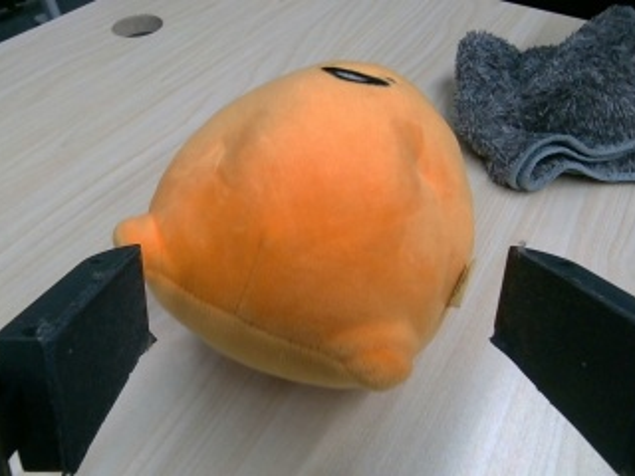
Q: Depth reading at pixel (x=568, y=20)?
A: approx. 431 mm
Q: What distance is pixel (x=50, y=334) from the camera at?
A: approx. 60 mm
Q: Work out how far pixel (x=385, y=153) is from the camera's viewpoint.
A: approx. 133 mm
Q: Check which of pixel (x=264, y=455) and pixel (x=44, y=187) is farther from the camera.
A: pixel (x=44, y=187)
Q: Compute the depth of pixel (x=173, y=171) in camera coordinates.
A: approx. 145 mm
